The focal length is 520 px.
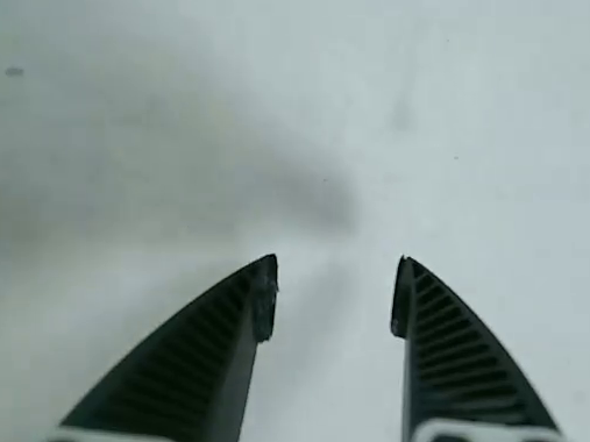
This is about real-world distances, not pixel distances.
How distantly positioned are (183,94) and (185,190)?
0.024 metres

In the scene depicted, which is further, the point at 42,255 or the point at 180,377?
the point at 42,255

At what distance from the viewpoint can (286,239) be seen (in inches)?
5.75

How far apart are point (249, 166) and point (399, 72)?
46 millimetres

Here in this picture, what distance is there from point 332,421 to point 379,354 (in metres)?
0.028

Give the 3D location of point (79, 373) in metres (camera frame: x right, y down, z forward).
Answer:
(-0.059, 0.042, 0.149)

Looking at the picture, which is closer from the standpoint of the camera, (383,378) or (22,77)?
(22,77)

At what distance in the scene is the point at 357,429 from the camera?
173 millimetres

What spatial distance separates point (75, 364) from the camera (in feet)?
0.484

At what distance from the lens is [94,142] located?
12.9cm

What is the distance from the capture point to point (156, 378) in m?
0.094

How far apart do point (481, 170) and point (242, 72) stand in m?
0.072

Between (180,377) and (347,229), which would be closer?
(180,377)

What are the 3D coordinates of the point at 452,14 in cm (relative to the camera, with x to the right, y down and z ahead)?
(4.0, -5.2, 13.2)

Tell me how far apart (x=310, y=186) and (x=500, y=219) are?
0.060 metres

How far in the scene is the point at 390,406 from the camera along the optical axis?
0.564ft

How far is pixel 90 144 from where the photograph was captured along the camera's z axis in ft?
0.423

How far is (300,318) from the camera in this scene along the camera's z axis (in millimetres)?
155

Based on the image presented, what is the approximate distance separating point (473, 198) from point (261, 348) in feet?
0.251

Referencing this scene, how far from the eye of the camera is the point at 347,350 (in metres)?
0.162

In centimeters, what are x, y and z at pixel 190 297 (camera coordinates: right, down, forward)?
(-2.9, 2.1, 14.7)
